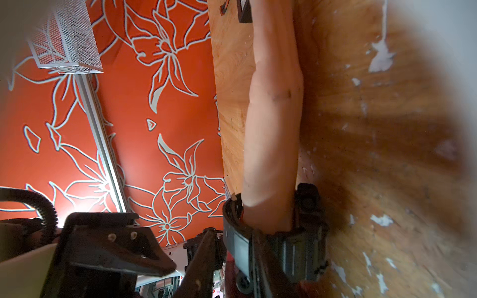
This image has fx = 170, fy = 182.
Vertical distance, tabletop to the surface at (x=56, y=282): 7.9 inches
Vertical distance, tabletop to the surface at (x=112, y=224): 7.2 inches
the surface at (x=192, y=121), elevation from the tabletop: 3.9 inches
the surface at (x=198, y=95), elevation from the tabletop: 2.5 inches
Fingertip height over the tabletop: 3.0 inches
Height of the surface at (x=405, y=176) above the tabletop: 0.0 inches
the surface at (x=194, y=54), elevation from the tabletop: 2.3 inches
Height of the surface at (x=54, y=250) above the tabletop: 8.1 inches
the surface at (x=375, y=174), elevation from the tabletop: 0.0 inches
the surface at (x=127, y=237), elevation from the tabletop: 6.6 inches
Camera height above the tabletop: 3.5 inches
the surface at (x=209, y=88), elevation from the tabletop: 0.7 inches
